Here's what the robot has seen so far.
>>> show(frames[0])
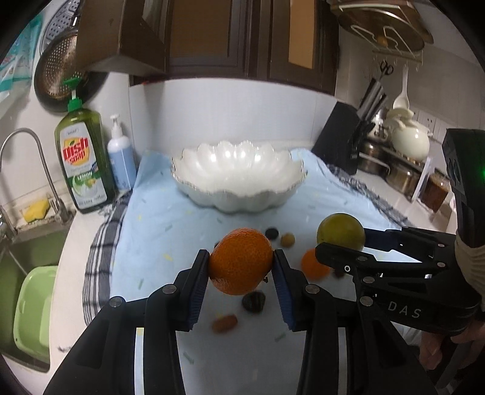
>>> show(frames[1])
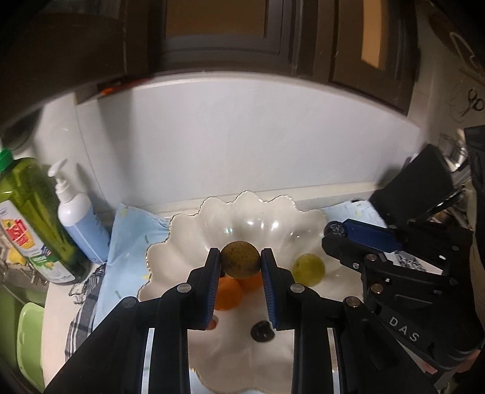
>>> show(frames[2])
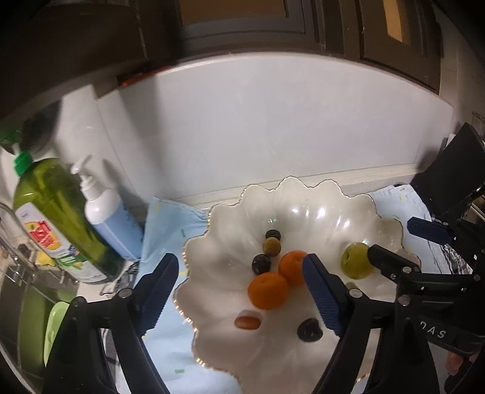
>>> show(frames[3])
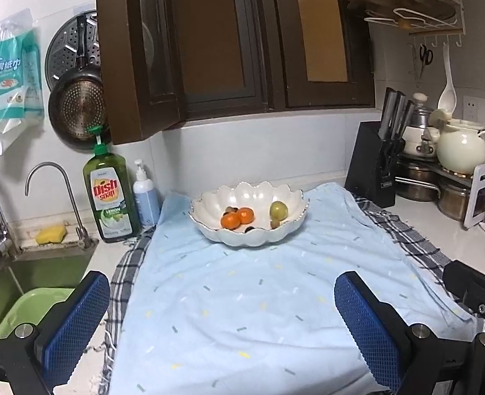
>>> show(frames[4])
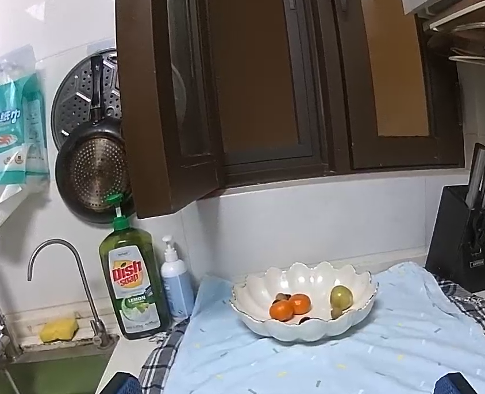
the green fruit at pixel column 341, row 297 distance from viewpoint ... 64.9 centimetres.
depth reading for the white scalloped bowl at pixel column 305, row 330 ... 53.0 centimetres.
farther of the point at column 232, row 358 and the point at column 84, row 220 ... The point at column 84, row 220.
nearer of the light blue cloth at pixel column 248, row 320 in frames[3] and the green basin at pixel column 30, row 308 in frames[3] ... The light blue cloth.
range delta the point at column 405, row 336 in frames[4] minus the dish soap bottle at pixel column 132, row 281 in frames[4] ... -13.8 centimetres.
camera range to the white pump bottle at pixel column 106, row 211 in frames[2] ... 19.9 centimetres.
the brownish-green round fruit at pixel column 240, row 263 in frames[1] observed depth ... 10.9 centimetres.
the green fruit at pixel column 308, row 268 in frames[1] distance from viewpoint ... 22.7 centimetres.
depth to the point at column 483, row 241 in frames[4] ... 63.6 centimetres.
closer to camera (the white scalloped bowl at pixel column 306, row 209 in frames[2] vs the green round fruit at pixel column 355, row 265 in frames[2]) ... The green round fruit.
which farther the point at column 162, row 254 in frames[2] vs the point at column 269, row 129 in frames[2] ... The point at column 162, row 254 in frames[2].
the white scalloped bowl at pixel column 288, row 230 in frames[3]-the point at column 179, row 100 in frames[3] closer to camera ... The white scalloped bowl at pixel column 288, row 230 in frames[3].
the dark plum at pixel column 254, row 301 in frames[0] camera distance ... 18.9 centimetres.
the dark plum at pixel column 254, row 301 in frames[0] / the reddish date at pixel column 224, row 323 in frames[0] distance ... 4.2 centimetres.
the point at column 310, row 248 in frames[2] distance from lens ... 25.3 centimetres.
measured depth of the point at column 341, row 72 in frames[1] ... 25.8 centimetres.
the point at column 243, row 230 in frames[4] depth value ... 79.4 centimetres.
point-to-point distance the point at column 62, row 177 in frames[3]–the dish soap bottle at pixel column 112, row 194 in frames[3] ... 22.5 centimetres.
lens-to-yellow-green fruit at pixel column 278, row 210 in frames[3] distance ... 66.7 centimetres.
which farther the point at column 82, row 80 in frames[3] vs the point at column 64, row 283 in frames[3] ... The point at column 64, row 283 in frames[3].
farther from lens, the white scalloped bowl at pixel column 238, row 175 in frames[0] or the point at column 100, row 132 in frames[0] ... The white scalloped bowl at pixel column 238, row 175 in frames[0].
